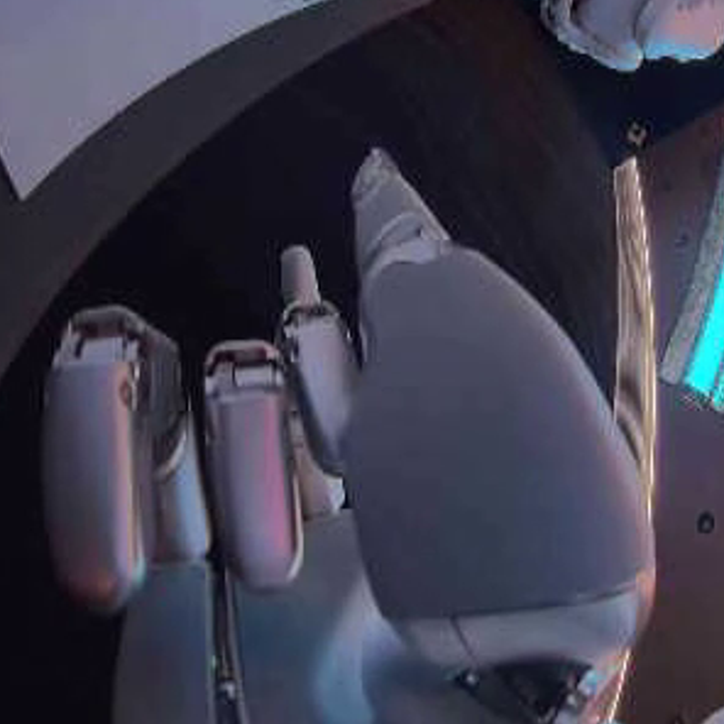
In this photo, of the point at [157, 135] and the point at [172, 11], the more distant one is the point at [157, 135].
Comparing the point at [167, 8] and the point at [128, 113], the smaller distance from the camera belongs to the point at [167, 8].
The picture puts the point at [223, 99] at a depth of 0.288 m.
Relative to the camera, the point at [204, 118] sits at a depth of 0.283 m.
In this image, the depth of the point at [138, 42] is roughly 0.133 m.
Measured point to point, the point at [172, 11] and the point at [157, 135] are 0.118 m apart.
